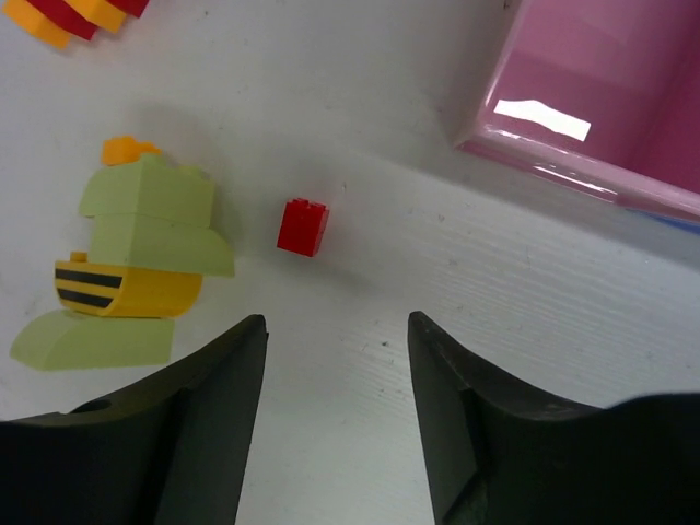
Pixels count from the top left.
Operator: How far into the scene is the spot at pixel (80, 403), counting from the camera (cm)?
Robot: 23.2
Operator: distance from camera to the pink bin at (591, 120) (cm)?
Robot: 16.6
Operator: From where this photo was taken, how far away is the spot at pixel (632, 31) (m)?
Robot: 0.157
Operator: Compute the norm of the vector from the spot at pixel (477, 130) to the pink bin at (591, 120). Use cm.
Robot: 8.8
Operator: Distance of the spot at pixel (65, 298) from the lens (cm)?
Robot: 17.5
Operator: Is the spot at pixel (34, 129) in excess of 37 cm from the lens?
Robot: Nope.
